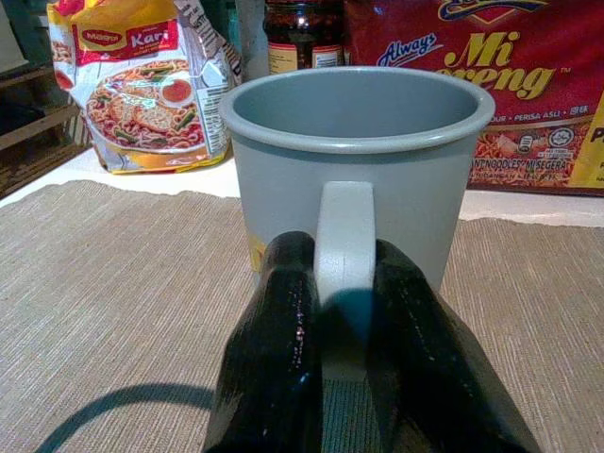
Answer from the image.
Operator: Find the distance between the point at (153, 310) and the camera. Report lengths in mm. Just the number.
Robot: 153
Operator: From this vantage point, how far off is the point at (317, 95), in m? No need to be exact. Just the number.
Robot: 0.16
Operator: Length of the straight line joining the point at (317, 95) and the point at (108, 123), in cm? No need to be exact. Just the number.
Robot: 15
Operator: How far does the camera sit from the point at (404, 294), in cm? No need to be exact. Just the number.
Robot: 7
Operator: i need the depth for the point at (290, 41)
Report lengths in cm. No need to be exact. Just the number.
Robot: 25
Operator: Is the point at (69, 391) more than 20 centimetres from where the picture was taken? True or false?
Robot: false
